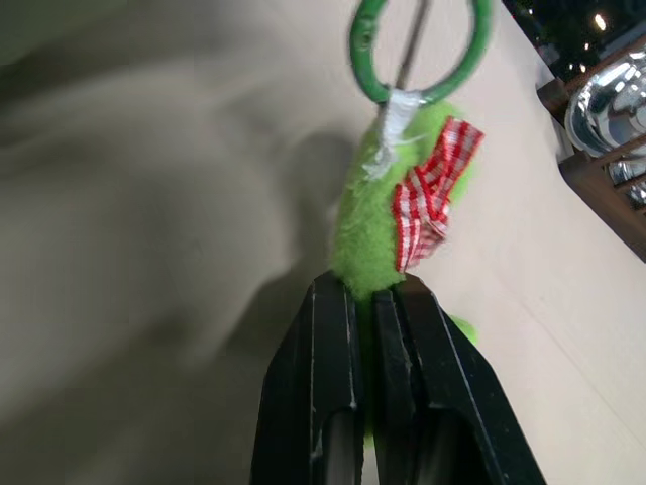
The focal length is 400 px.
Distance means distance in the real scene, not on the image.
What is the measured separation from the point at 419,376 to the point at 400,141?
49 mm

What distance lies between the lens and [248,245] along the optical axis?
10.6 centimetres

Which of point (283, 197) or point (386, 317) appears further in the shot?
point (283, 197)

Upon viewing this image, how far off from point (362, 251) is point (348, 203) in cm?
1.1

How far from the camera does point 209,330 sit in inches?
3.57

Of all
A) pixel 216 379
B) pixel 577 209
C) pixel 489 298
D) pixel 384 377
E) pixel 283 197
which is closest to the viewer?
pixel 384 377

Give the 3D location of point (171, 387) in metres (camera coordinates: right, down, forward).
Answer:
(-0.030, 0.030, 0.081)

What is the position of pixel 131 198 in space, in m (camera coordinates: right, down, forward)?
(-0.045, -0.010, 0.094)

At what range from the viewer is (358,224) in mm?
81

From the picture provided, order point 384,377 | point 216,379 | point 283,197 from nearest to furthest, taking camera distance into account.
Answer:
1. point 384,377
2. point 216,379
3. point 283,197

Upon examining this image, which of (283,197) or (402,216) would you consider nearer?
(402,216)

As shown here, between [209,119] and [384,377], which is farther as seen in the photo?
[209,119]

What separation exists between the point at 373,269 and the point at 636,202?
0.384 meters

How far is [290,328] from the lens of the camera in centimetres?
6.9

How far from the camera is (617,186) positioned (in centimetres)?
34.1

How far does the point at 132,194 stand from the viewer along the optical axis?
3.72 inches

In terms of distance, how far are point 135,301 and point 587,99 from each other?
0.422 metres

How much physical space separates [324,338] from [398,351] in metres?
0.012

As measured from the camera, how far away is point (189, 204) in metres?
0.102

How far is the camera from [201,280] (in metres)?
0.095

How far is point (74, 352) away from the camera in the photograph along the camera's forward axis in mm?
75

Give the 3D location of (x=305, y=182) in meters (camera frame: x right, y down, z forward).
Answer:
(-0.004, -0.019, 0.131)

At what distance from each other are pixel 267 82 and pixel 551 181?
0.891 ft
